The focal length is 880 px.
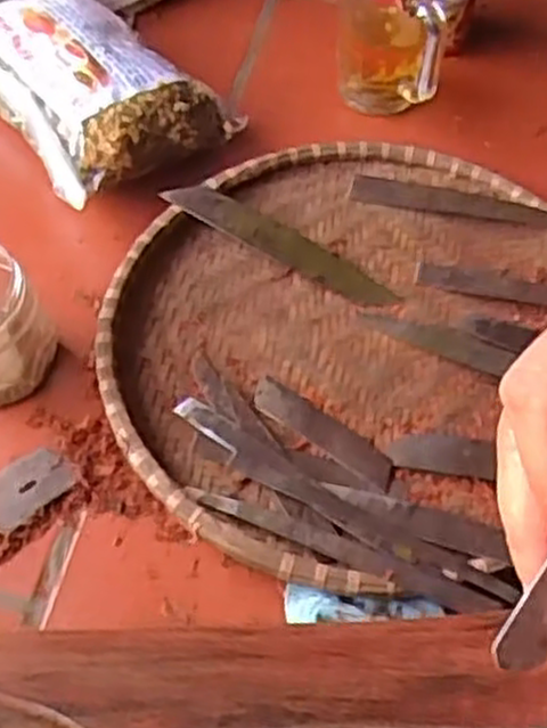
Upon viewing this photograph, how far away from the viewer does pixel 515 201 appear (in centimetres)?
62.3

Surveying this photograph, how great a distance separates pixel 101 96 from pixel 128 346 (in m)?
0.19

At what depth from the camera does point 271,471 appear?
20.15 inches

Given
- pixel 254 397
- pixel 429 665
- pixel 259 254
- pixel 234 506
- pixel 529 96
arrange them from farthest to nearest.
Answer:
1. pixel 529 96
2. pixel 259 254
3. pixel 254 397
4. pixel 234 506
5. pixel 429 665

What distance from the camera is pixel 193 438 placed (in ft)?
1.76

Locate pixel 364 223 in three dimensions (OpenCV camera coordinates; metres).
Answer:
(0.067, -0.103, 0.634)

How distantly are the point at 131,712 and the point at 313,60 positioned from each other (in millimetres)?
688

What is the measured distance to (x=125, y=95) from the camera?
2.072ft

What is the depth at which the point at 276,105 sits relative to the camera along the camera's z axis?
2.708 feet

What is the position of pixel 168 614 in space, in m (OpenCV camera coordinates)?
(-0.056, 0.135, 0.488)

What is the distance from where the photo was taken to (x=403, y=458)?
0.53m

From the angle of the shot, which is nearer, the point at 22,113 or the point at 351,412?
the point at 351,412

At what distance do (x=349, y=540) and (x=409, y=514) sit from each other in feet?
0.13

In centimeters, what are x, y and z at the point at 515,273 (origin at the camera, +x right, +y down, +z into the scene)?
(17.1, -6.4, 60.5)

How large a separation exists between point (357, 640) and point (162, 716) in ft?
0.21

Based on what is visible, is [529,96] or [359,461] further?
[529,96]

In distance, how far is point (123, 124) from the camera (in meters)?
0.62

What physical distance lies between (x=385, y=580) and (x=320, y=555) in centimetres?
3.8

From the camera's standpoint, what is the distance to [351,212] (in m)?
0.64

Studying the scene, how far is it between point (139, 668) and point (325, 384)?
32.7 cm

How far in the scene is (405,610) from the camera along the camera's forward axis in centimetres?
47.2

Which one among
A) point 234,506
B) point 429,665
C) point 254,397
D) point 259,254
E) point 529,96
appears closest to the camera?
point 429,665
